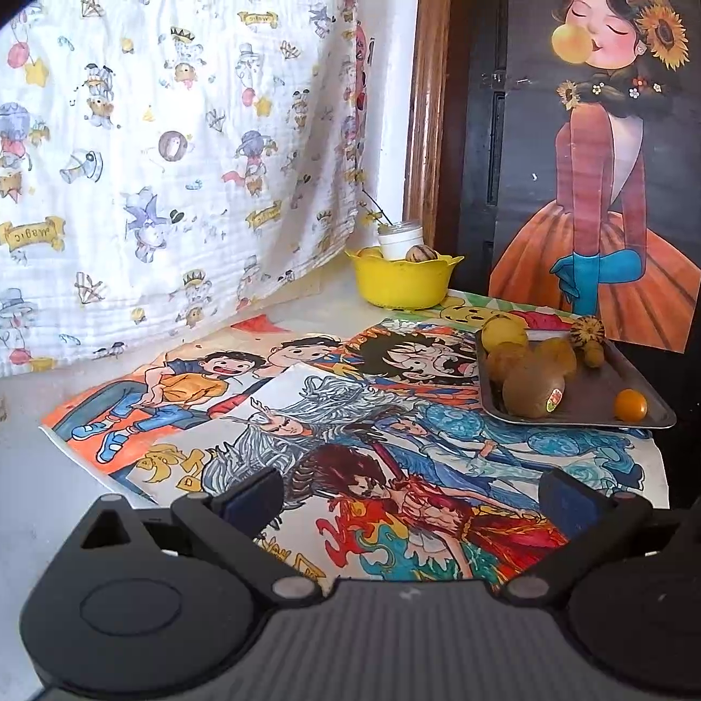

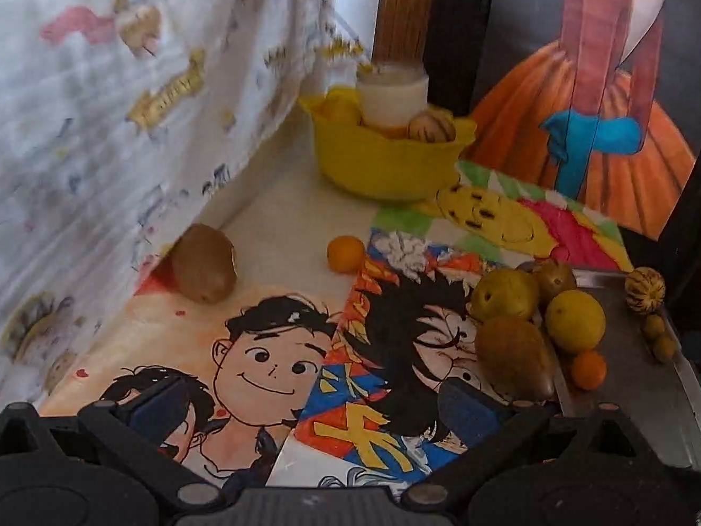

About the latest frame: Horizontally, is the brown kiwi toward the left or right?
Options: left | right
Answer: left
